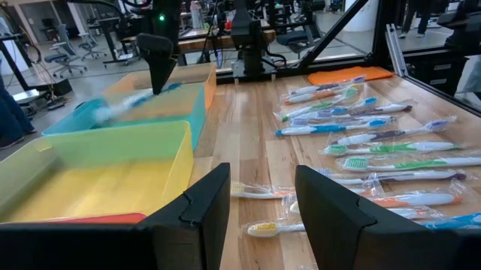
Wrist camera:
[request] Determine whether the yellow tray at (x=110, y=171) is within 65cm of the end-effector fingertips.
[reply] yes
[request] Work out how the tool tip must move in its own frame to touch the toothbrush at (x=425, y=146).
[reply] right: 27.2cm, then down: 8.6cm, then forward: 25.0cm
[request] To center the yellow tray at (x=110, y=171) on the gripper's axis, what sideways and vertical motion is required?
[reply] left: 23.8cm, then down: 14.3cm
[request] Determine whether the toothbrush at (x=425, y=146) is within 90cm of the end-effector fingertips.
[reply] yes
